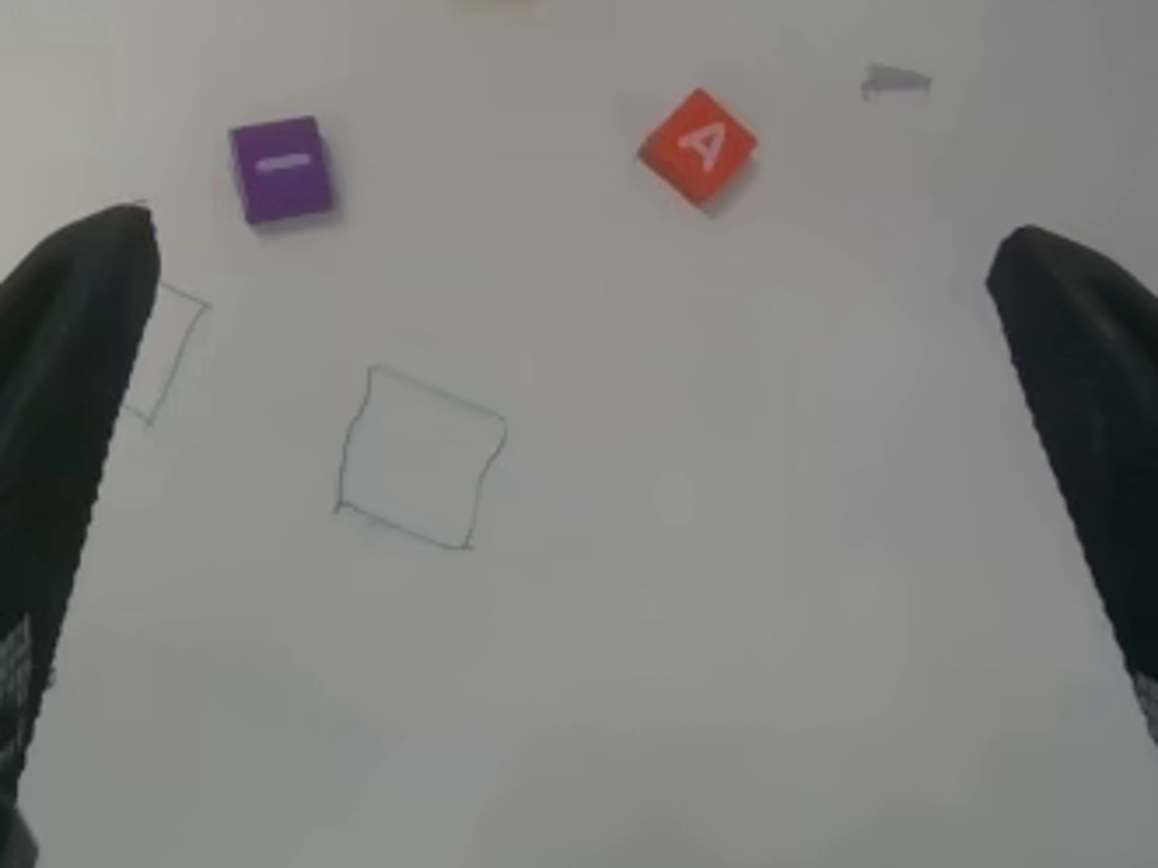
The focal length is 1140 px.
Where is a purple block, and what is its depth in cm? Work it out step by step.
Pixel: (278, 155)
Opposite edges: (273, 124), (290, 214)
Size in the image = √((290 − 273)² + (214 − 124)²) = 92 px
Actual size ≈ 3.1 cm
Depth = focal length × actual size ÷ size in the image = 1140 × 3.1 ÷ 92 = 38.4 cm
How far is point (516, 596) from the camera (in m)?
0.376
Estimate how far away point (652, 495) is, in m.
0.391
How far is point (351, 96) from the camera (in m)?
0.406
